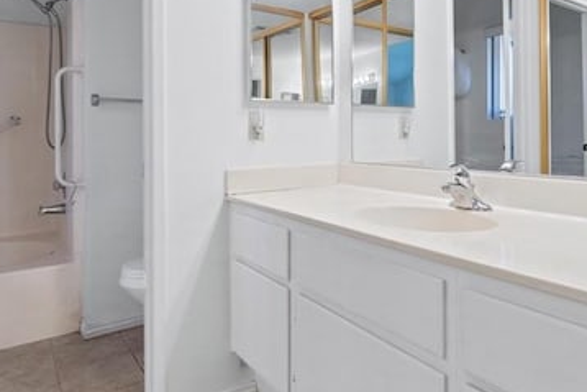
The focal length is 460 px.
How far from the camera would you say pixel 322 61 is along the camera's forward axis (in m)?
1.99

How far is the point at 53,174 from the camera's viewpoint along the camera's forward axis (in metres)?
3.49

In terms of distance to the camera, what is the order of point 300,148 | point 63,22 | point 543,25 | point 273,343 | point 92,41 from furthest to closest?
point 63,22, point 92,41, point 300,148, point 273,343, point 543,25

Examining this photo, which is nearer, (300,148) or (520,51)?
(520,51)

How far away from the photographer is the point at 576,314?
71 centimetres

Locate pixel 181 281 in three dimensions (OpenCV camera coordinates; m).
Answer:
(-0.39, 0.30, 1.76)

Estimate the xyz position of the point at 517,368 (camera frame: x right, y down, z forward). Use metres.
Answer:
(0.39, 0.30, 0.81)

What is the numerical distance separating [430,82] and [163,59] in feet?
3.35

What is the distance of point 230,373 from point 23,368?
1.02 meters

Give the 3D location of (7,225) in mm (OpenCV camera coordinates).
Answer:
(-1908, 173, 3375)

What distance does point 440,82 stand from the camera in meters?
1.74

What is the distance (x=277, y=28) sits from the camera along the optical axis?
1.85m

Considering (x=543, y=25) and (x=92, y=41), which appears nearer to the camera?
(x=543, y=25)

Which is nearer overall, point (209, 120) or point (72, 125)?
point (209, 120)

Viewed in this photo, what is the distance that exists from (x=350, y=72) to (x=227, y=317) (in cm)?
115

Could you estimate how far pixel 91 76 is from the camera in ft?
8.34

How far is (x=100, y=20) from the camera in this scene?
2.53 m

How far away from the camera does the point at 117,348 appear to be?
8.09ft

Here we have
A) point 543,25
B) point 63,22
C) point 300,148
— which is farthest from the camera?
point 63,22

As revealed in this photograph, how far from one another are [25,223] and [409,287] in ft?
10.4

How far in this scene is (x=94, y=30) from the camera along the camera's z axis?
2.52 meters

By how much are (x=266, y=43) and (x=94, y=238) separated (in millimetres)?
1482

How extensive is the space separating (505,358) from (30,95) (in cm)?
350
